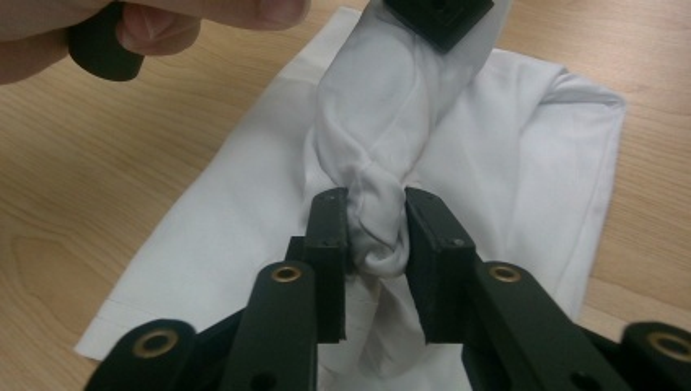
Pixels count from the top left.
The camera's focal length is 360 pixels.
Based on this photo, what's the distance between the point at (35, 274) and the twisted cloth at (375, 163)? Give it in millimeters. Answer: 169
Based on this photo, what's the distance between the point at (95, 127) and the point at (439, 70)? Give it in millimeters. Answer: 196
Based on this photo, what's the distance between the point at (657, 250) and the point at (105, 256)? Give it in millimeters. Answer: 235
Based on this photo, what's the distance between the point at (134, 320) and the point at (629, 87)? Give it in millimeters. Answer: 259
How far does the camera sit from the point at (439, 70)? Give it in millimeters. Answer: 128
